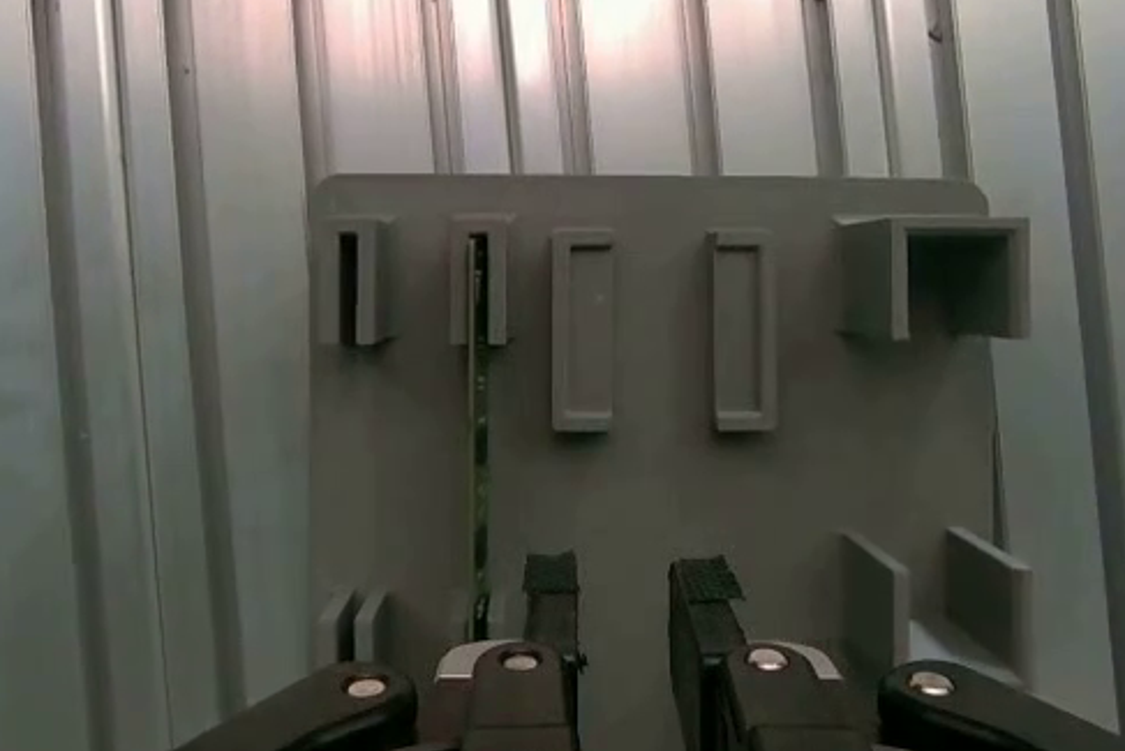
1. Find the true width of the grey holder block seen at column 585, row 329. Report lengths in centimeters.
1.8 cm
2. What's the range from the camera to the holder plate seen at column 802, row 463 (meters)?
0.276 m
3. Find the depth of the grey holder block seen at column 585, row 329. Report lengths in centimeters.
26.6 cm
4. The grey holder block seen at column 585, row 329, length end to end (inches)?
2.3 in
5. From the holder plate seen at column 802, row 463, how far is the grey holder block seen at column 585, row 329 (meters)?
0.078 m
